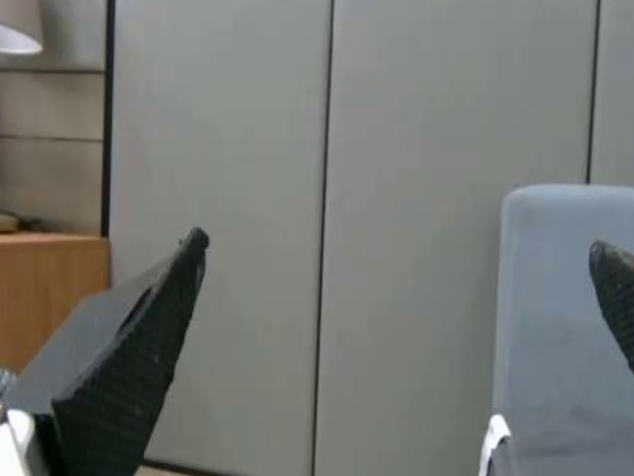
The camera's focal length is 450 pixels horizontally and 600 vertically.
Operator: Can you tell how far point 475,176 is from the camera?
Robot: About 91.8 centimeters.
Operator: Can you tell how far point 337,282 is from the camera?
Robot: About 100.3 centimeters.
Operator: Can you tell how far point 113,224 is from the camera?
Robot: About 118.1 centimeters.
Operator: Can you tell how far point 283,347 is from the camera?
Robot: About 104.0 centimeters.
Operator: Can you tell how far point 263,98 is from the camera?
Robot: About 106.6 centimeters.
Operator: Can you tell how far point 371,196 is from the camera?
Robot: About 98.3 centimeters.
